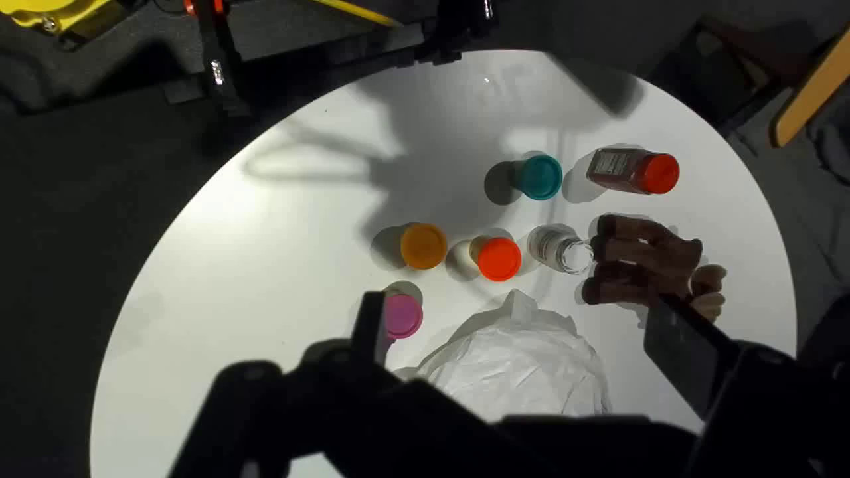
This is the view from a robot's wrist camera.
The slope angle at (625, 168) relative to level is 88°.
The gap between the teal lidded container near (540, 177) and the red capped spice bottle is 0.067m.
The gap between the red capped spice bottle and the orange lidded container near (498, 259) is 0.135m.
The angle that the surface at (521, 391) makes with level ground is 2°.
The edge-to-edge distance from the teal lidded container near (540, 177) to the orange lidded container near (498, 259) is 0.052m.
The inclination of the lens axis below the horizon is 72°.
